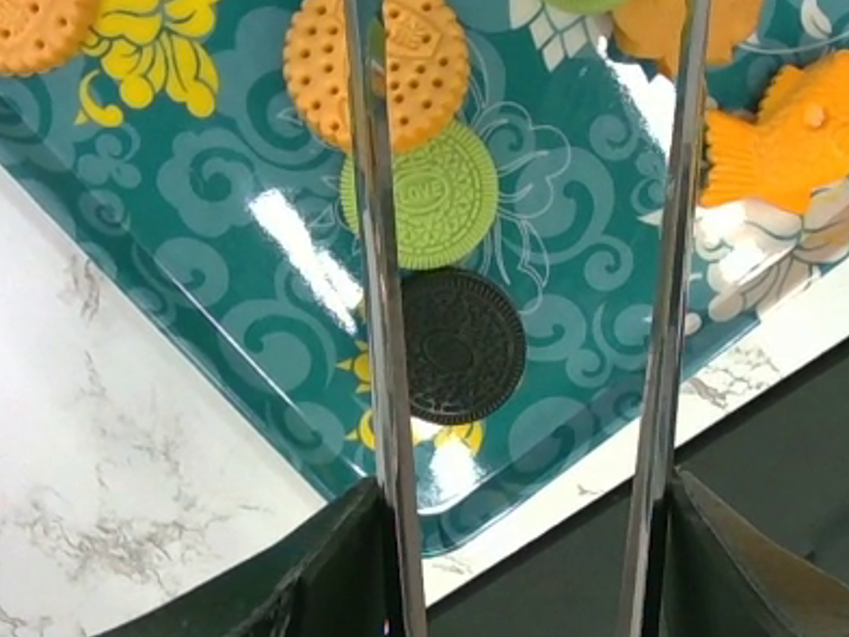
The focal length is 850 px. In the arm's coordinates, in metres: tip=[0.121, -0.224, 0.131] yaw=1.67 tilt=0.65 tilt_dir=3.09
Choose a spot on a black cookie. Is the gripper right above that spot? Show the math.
Black cookie: at (463, 327)
Going straight down, the gripper lands at: (486, 367)
Gap right in the image ~ -0.007 m
Gap up in the image ~ 0.013 m
Image right, in the arm's axes = (cos(yaw), sin(yaw)) = (cos(1.67), sin(1.67)) = (-0.099, 0.995)
Image up, in the arm's axes = (-sin(yaw), cos(yaw)) = (-0.995, -0.099)
Move = gap right * image right + gap up * image up = -0.007 * (-0.099, 0.995) + 0.013 * (-0.995, -0.099) = (-0.012, -0.008) m
Target = tip + move = (0.121, -0.224) + (-0.012, -0.008) = (0.109, -0.232) m
Length of the move = sqrt((-0.012)**2 + (-0.008)**2) = 0.014 m
Lined up (within 0.02 m)? 0.014 < 0.02, so yes
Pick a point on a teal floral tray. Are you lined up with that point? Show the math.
Teal floral tray: at (165, 147)
Going straight down, the gripper lands at: (486, 367)
Gap right in the image ~ -0.088 m
Gap up in the image ~ 0.063 m
Image right, in the arm's axes = (cos(yaw), sin(yaw)) = (cos(1.67), sin(1.67)) = (-0.099, 0.995)
Image up, in the arm's axes = (-sin(yaw), cos(yaw)) = (-0.995, -0.099)
Move = gap right * image right + gap up * image up = -0.088 * (-0.099, 0.995) + 0.063 * (-0.995, -0.099) = (-0.054, -0.094) m
Target = tip + move = (0.121, -0.224) + (-0.054, -0.094) = (0.067, -0.318) m
Length of the move = sqrt((-0.054)**2 + (-0.094)**2) = 0.108 m
Lined up (within 0.02 m)? 0.108 >= 0.02, so no
